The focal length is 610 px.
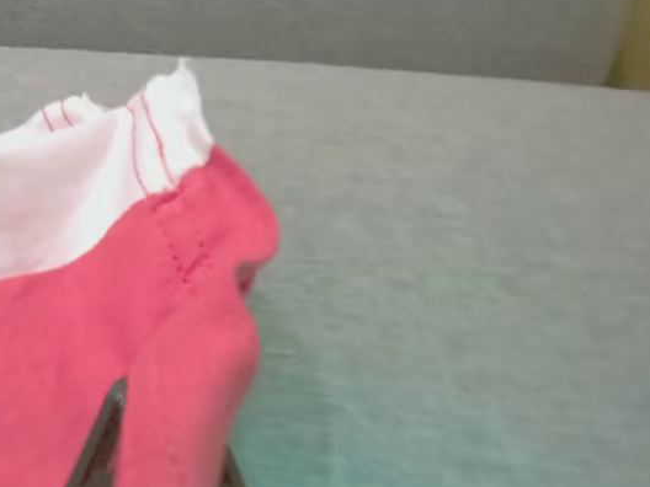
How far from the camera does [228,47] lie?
0.283m

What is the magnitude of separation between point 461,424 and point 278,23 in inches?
8.52

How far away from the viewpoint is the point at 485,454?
11.2cm

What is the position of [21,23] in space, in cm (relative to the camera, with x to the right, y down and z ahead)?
(-13.2, -10.0, 26.2)

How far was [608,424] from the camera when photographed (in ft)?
0.405

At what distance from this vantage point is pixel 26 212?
0.135 metres

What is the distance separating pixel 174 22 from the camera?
0.903 feet

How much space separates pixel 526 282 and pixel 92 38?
21.7 cm

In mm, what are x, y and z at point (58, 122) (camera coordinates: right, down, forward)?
(-68, -33, 153)

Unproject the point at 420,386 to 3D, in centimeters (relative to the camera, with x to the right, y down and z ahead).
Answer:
(1.7, 2.6, 11.7)

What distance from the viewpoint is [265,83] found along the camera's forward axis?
0.197 meters

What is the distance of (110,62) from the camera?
199mm

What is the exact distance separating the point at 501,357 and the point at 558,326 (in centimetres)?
1.6

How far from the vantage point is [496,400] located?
0.392 feet

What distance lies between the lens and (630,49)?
0.360 metres

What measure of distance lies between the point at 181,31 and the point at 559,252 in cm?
19.5

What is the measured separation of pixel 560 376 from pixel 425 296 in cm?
2.8
